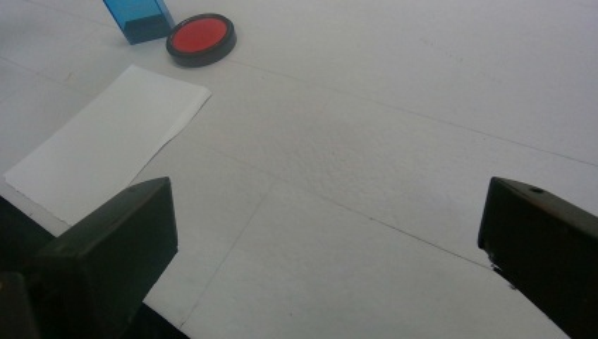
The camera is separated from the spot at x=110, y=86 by 0.29 metres.
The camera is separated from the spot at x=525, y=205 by 0.07 metres.
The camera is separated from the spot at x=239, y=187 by 0.21 metres.
